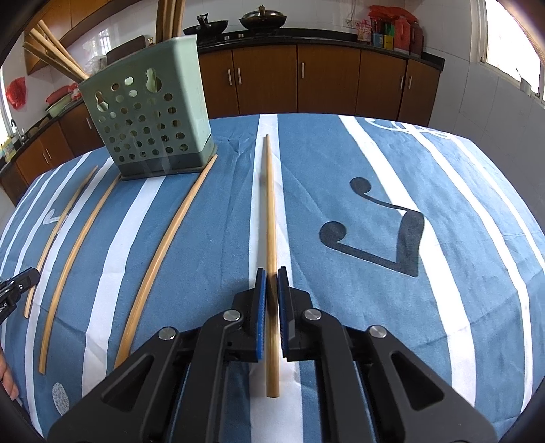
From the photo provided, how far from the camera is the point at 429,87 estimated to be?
1.00 m

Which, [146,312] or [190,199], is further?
[190,199]

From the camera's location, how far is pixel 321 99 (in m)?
1.17

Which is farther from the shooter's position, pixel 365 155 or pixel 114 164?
pixel 114 164

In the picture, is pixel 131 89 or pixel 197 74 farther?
pixel 197 74

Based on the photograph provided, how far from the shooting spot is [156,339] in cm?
6.0

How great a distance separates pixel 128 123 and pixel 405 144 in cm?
35.5

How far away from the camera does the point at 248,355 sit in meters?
0.07

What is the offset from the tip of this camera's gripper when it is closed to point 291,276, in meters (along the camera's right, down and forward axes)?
(0.011, -0.001, 0.003)

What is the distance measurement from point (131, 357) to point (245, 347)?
0.141ft

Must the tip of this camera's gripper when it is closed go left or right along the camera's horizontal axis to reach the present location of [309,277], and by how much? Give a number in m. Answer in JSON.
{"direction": "right", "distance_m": 0.023}

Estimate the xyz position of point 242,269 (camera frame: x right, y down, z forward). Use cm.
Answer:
(-2.0, 3.2, 13.7)

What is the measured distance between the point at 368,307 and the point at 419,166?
206 millimetres

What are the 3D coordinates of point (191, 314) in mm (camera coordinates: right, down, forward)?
(-50, 58, 116)

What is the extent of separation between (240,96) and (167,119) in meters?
1.17

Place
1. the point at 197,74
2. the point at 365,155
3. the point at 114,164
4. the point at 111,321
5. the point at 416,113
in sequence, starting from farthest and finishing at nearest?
the point at 416,113 → the point at 114,164 → the point at 365,155 → the point at 197,74 → the point at 111,321

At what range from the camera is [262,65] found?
97.6cm

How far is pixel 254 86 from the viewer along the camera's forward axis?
42.29 inches

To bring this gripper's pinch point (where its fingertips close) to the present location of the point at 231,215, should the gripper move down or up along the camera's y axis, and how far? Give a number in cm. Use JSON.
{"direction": "up", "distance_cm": 4.2}

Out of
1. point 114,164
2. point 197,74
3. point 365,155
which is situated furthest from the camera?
point 114,164

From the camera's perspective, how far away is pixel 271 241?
148 mm

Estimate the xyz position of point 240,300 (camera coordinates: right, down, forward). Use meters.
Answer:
(-0.015, 0.037, 0.094)

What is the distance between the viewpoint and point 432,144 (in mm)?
260

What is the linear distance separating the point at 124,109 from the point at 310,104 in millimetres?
1290

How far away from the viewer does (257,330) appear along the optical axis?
0.07m

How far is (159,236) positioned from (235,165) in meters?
0.11

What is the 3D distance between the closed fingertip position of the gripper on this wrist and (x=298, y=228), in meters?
0.04
